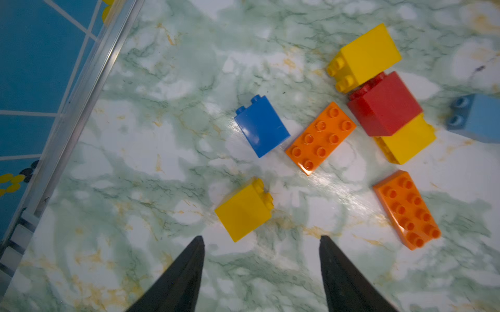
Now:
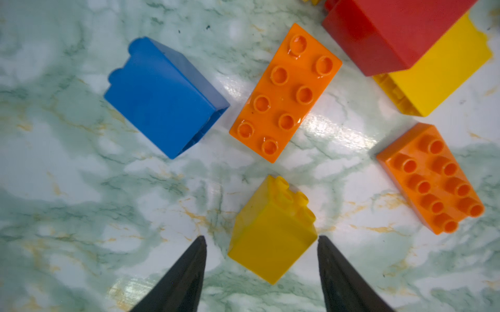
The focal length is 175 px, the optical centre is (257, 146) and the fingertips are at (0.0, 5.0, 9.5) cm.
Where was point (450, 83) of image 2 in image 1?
[414, 148]
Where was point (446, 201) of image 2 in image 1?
[416, 224]
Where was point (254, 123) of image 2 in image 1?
[302, 149]
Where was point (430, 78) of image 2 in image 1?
[403, 143]
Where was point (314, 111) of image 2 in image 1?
[337, 150]
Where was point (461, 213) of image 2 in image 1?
[426, 235]
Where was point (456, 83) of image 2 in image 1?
[418, 149]
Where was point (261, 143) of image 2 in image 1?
[305, 162]
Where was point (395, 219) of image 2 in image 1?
[384, 236]
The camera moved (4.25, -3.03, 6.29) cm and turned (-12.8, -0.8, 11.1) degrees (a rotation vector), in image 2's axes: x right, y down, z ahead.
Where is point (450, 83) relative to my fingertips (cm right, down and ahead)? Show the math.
Same point in image 1: (414, 148)
Lens distortion: small, but non-square pixels can throw off triangulation
Estimated depth: about 8.7 cm
Right of the camera = (x - centre x) * depth / focal length = (450 - 257) * 8.7 / 175 = 9.6 cm
Down from the camera = (y - centre y) * depth / focal length = (83 - 146) * 8.7 / 175 = -3.1 cm
Offset = (right, down, depth) - fingertips = (9.6, -3.1, 8.7) - (0.0, 5.0, 9.5) = (9.6, -8.1, -0.8) cm
Between the fingers? no
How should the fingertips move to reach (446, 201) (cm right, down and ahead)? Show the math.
Same point in image 1: (416, 224)
Lens distortion: small
Corrected for the turn = (416, 224) rotated by (12.8, 0.8, -11.1) degrees = (420, 152)
Disparity in y = 152 - 201 = -49 px
Pixels from centre = 152 - 146 = 6 px
Depth = (focal length * move down - pixels from centre * move ahead) / disparity = (175 * (-3.03) - 6 * 6.29) / (-49) = (-530.25 - 37.74) / (-49) = -567.99 / (-49) = 11.6 cm
Right of the camera = (x - centre x) * depth / focal length = (446 - 257) * 11.6 / 175 = 12.5 cm
Down from the camera = (y - centre y) * depth / focal length = (201 - 146) * 11.6 / 175 = 3.6 cm
Offset = (right, down, depth) - fingertips = (12.5, 3.6, 11.6) - (0.0, 5.0, 9.5) = (12.5, -1.4, 2.1) cm
Between the fingers? no
